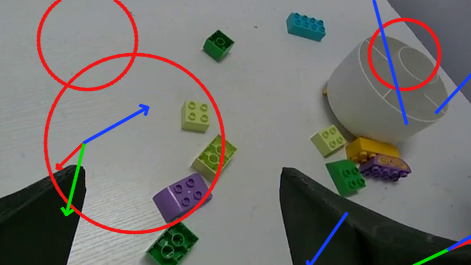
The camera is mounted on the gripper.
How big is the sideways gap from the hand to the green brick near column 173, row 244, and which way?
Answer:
0.015 m to the left
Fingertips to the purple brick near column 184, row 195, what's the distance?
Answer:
Approx. 0.241 m
